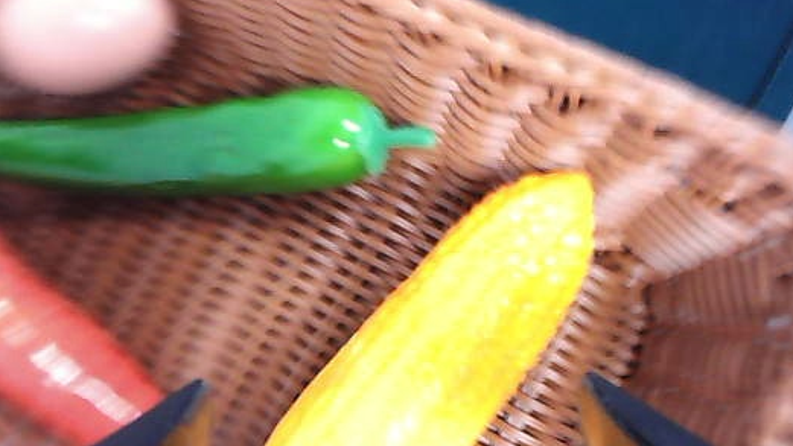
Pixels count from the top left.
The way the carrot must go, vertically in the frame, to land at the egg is up.
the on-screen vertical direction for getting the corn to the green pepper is up
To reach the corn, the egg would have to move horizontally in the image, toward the right.
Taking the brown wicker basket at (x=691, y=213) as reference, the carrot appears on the left side in the photo.
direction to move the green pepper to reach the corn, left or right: right
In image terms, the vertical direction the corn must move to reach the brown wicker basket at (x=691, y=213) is up.
